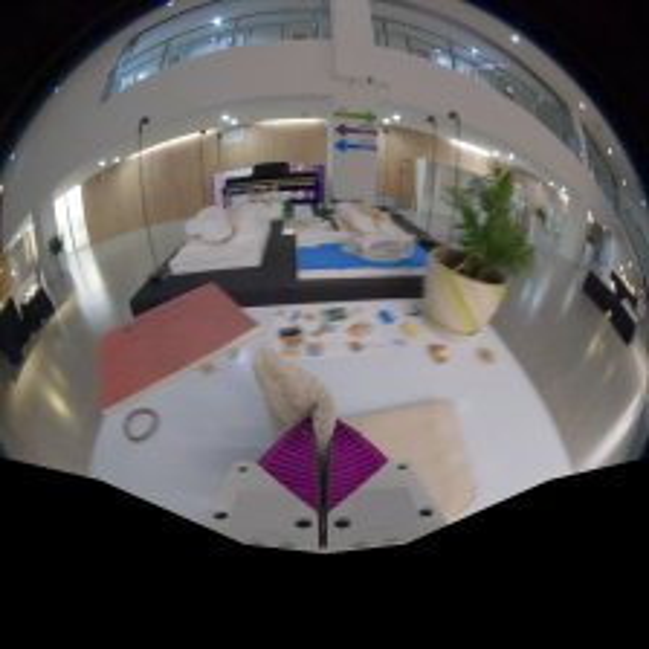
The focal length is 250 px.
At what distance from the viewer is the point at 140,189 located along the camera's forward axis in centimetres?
414.0

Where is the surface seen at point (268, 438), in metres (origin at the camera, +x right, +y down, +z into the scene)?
(-0.078, 0.157, 0.315)

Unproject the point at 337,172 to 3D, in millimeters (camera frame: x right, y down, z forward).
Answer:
(172, -2057, 3015)

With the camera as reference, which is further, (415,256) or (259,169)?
(259,169)

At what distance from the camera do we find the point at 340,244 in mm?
878

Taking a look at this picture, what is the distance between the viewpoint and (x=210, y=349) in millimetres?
443

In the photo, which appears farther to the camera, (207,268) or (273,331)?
(207,268)

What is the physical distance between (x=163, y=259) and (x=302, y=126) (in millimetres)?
3973

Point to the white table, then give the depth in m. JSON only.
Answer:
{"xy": [175, 479], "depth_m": 0.245}

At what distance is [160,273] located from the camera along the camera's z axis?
74.5 cm

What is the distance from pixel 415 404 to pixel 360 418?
85mm

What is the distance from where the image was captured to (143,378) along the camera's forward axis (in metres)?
0.372

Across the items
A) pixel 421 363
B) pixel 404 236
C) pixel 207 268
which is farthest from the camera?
pixel 207 268

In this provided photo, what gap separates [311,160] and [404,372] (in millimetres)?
5626

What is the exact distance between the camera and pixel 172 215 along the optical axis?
15.730 ft

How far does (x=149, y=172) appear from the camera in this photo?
3.975 m

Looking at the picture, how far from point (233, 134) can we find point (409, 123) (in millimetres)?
3810

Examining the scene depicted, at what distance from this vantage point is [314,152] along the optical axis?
15.052 ft
